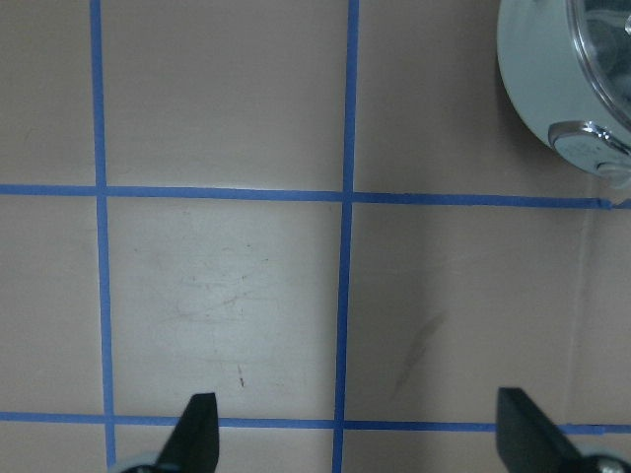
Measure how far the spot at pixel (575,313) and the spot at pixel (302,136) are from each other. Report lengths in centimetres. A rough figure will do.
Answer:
33
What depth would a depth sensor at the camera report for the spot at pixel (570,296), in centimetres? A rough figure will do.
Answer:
46
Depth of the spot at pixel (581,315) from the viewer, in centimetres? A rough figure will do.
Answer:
46
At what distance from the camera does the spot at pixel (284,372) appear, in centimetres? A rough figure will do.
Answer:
47
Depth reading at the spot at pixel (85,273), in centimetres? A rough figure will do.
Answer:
46
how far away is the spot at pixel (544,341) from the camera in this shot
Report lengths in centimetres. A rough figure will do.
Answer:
47
